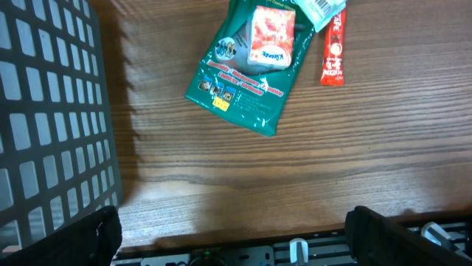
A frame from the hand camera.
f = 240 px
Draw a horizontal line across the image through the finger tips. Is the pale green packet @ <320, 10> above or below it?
Above
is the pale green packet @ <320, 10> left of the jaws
No
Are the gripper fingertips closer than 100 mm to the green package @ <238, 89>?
No
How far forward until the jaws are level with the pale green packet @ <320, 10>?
About 282 mm
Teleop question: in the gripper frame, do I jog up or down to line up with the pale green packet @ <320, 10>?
Up
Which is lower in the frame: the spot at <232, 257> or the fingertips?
The spot at <232, 257>
